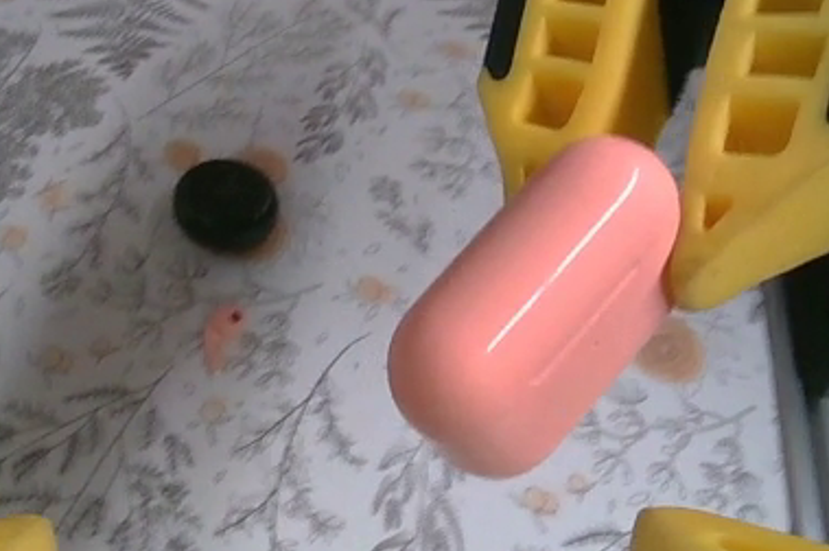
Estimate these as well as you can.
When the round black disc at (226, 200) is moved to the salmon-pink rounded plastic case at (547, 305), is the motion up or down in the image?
down

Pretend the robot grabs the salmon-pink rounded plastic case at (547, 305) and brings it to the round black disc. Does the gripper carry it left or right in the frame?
left

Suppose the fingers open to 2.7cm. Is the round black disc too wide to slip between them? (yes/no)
Yes

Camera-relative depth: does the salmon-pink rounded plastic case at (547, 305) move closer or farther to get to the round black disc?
farther

